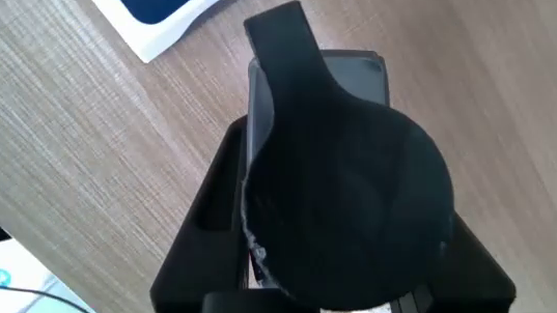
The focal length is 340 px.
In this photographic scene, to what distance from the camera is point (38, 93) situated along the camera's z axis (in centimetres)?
20.0

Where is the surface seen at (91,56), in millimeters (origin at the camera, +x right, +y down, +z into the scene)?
(-113, -61, 201)

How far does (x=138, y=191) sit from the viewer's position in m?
0.221

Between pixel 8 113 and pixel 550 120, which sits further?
pixel 550 120

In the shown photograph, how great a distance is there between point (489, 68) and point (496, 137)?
0.176ft

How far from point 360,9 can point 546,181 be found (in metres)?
0.212

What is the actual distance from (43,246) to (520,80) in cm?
35.9

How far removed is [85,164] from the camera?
0.695 feet

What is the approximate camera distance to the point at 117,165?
216 mm

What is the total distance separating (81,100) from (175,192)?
0.267 feet

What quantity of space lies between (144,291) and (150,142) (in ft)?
0.341

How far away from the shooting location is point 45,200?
0.694 feet

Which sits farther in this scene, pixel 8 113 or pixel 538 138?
pixel 538 138

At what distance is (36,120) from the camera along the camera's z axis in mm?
202

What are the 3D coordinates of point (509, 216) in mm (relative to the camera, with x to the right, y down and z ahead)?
(190, 49, 281)

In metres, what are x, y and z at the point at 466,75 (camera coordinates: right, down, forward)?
(0.139, -0.061, 0.250)

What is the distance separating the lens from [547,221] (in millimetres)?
289

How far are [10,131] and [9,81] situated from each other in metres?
0.030

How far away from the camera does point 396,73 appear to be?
240 millimetres

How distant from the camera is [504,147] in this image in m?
0.268
